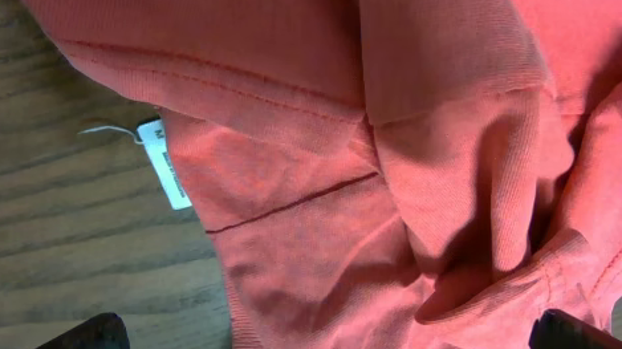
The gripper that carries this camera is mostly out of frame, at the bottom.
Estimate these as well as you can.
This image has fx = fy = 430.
Question: fingertips to the small white tag at column 151, row 134, forward component along the approach axis only in inches?
Answer: 2.7 inches

Question: Which way, and how far, should the hand shift sideways to be centered on the small white tag at column 151, row 134 in inches?
Answer: left: 2.4 inches

Question: Determine, in the wrist camera frame, whether the TCP must shift up or down to point straight at the small white tag at column 151, row 134.
Answer: up

